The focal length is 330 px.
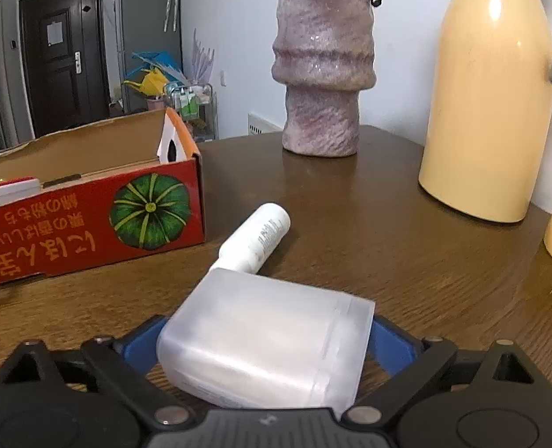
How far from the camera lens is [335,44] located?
0.332 meters

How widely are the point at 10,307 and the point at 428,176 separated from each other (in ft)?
1.335

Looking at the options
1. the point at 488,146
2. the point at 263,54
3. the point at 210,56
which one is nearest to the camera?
the point at 488,146

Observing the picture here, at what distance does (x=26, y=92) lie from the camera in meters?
3.103

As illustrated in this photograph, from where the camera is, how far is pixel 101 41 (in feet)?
10.955

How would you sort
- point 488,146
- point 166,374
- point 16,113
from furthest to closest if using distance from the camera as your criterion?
1. point 16,113
2. point 488,146
3. point 166,374

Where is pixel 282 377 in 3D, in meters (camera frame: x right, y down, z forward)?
(0.002, 0.055, 0.109)

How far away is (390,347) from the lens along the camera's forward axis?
10.8 cm

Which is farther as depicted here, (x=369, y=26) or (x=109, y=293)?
(x=369, y=26)

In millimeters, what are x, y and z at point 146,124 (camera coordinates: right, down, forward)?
(-165, -129, 385)

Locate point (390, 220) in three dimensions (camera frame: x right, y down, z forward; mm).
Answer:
(103, -4, 285)

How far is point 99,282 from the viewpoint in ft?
0.673

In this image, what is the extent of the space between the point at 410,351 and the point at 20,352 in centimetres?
12.0

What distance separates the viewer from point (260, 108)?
4.144 feet

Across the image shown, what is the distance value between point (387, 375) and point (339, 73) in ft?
1.059

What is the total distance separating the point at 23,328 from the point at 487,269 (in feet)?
1.130

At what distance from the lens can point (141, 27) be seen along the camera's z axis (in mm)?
2198

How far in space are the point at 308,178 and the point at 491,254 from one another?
8.18 inches

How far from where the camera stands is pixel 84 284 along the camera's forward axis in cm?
20.3

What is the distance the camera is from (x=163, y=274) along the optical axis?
21.6cm

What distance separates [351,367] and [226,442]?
7.5cm

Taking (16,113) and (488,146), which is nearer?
(488,146)
